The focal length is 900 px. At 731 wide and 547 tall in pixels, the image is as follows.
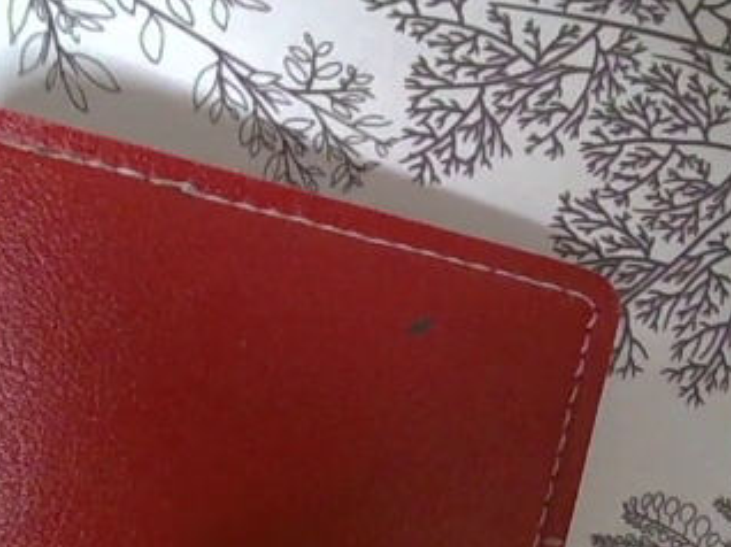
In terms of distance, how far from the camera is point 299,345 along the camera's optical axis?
0.308 ft

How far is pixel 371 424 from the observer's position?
9.6cm

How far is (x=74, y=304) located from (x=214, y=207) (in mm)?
17

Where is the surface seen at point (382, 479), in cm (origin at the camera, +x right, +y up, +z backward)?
(0.2, -2.2, -9.6)

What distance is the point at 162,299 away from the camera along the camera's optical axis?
0.091 m

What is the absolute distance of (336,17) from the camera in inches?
4.21

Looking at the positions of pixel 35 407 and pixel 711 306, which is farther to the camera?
pixel 711 306

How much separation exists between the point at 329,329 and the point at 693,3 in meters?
0.061

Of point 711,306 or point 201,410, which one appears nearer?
point 201,410

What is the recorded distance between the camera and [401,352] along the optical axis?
9.6cm

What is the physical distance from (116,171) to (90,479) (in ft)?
0.104

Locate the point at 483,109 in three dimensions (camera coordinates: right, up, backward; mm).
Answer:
(14, 19, -110)

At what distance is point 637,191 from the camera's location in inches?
4.42

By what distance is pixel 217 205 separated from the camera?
0.092 m

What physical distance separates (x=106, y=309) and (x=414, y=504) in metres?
0.039

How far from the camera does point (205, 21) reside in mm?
105

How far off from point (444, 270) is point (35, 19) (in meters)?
0.055

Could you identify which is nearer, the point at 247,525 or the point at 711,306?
the point at 247,525

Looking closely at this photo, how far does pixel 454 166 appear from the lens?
109mm

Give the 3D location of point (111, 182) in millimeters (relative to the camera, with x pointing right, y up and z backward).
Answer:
(-26, 9, -90)
